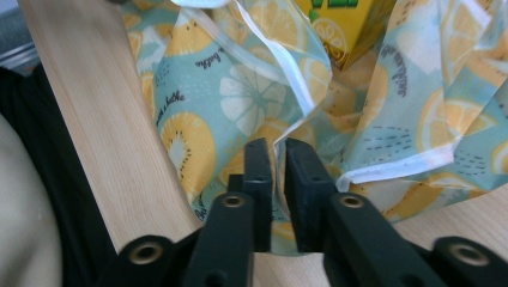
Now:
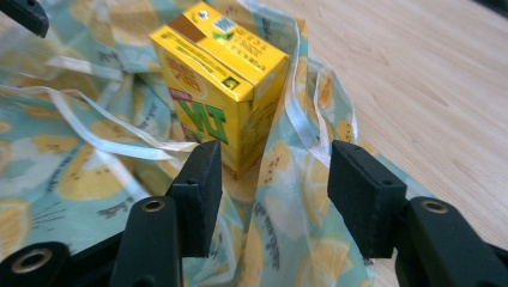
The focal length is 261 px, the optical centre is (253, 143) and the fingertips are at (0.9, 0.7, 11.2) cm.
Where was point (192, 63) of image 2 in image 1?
out of view
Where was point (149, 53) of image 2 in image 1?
out of view
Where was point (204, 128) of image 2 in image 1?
[324, 2]
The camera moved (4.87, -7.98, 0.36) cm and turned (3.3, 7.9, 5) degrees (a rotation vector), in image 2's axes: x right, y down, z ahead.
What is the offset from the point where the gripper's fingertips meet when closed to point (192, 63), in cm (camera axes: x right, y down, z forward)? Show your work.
Same point in image 1: out of view, so can't triangulate
Depth by eye ~ 12.6 cm
Right of the camera = (x - centre x) * depth / focal length = (192 - 253) * 12.6 / 261 = -2.9 cm
Down from the camera = (y - centre y) * depth / focal length = (63 - 143) * 12.6 / 261 = -3.9 cm
Offset = (right, down, depth) - fingertips = (-2.9, -3.9, 12.6) - (0.9, 0.7, 11.2) = (-3.8, -4.6, 1.4) cm
Between the fingers? no
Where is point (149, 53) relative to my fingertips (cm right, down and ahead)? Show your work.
Same point in image 1: out of view, so can't triangulate
Depth by eye ~ 22.7 cm
Right of the camera = (x - centre x) * depth / focal length = (149 - 253) * 22.7 / 261 = -9.0 cm
Down from the camera = (y - centre y) * depth / focal length = (53 - 143) * 22.7 / 261 = -7.8 cm
Offset = (right, down, depth) - fingertips = (-9.0, -7.8, 22.7) - (0.9, 0.7, 11.2) = (-9.9, -8.5, 11.5) cm
Between the fingers? no
